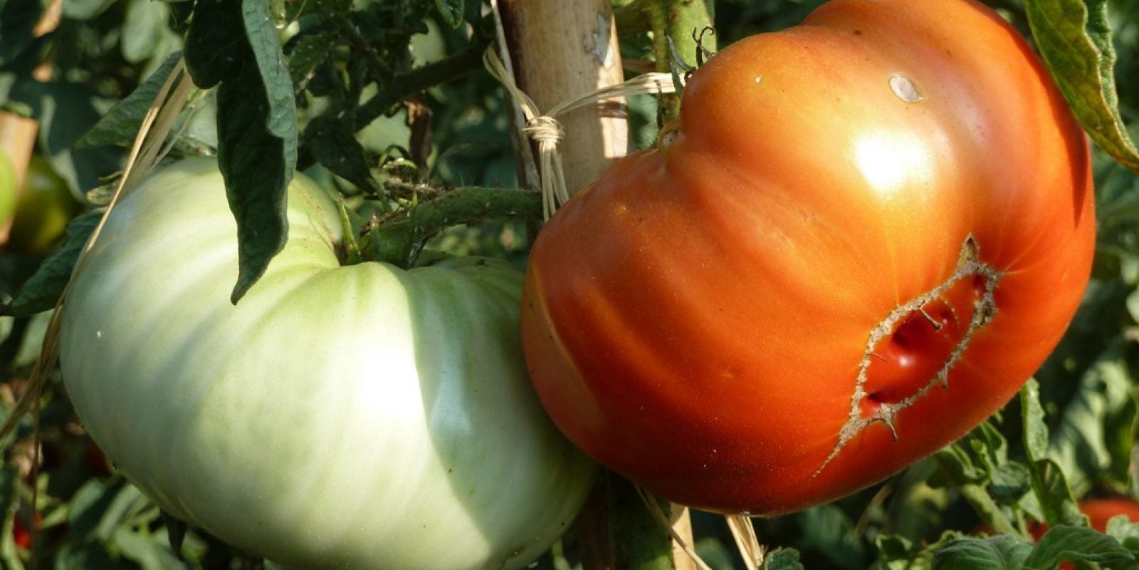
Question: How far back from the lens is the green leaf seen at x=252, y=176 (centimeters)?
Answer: 35 centimeters

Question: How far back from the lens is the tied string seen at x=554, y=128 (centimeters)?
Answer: 42 centimeters

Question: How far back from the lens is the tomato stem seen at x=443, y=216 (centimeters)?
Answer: 42 centimeters

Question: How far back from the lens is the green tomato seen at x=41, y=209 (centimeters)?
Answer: 77 centimeters

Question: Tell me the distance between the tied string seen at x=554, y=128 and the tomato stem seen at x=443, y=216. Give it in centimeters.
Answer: 3 centimeters

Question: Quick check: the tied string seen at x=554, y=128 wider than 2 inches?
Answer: no

